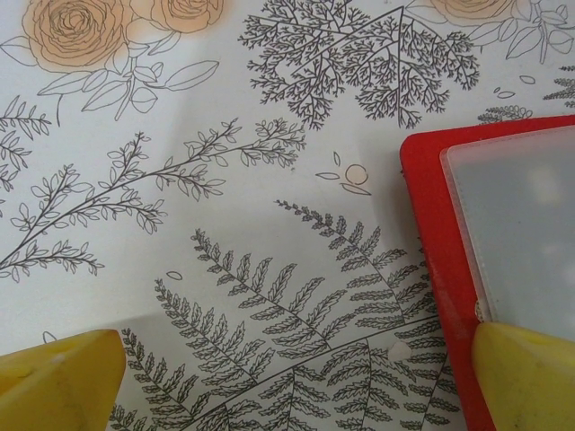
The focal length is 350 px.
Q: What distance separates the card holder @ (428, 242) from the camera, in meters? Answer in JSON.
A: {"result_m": 0.102}
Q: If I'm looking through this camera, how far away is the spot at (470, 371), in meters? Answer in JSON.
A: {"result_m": 0.096}
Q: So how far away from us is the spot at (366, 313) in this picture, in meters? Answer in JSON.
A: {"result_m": 0.110}
